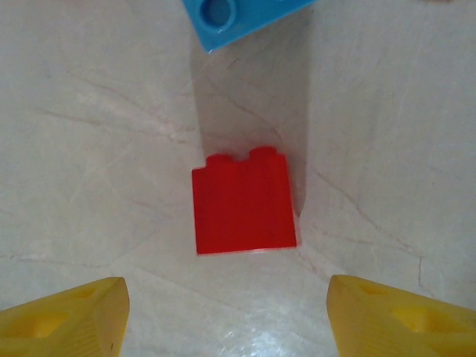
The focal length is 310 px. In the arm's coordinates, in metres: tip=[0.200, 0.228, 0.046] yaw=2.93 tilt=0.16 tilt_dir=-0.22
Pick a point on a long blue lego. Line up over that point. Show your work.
Long blue lego: at (224, 14)
Spot straight below the gripper: (240, 221)
Gap right in the image ≈ -0.002 m
Gap up in the image ≈ 0.074 m
Image right, in the arm's axes = (cos(yaw), sin(yaw)) = (cos(2.93), sin(2.93)) = (-0.978, 0.210)
Image up, in the arm's axes = (-sin(yaw), cos(yaw)) = (-0.210, -0.978)
Move = gap right * image right + gap up * image up = -0.002 * (-0.978, 0.210) + 0.074 * (-0.210, -0.978) = (-0.014, -0.073) m
Target = tip + move = (0.200, 0.228) + (-0.014, -0.073) = (0.186, 0.155) m
Length of the move = sqrt((-0.014)^2 + (-0.073)^2) = 0.074 m
Lined up before moving (within 0.02 m)? 0.074 >= 0.02, so no
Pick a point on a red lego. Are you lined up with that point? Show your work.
Red lego: at (243, 207)
Spot straight below the gripper: (240, 221)
Gap right in the image ≈ 0.003 m
Gap up in the image ≈ 0.020 m
Image right, in the arm's axes = (cos(yaw), sin(yaw)) = (cos(2.93), sin(2.93)) = (-0.978, 0.210)
Image up, in the arm's axes = (-sin(yaw), cos(yaw)) = (-0.210, -0.978)
Move = gap right * image right + gap up * image up = 0.003 * (-0.978, 0.210) + 0.020 * (-0.210, -0.978) = (-0.007, -0.019) m
Target = tip + move = (0.200, 0.228) + (-0.007, -0.019) = (0.193, 0.209) m
Length of the move = sqrt((-0.007)^2 + (-0.019)^2) = 0.02025 m
Lined up (within 0.02 m)? 0.02025 >= 0.02, so no
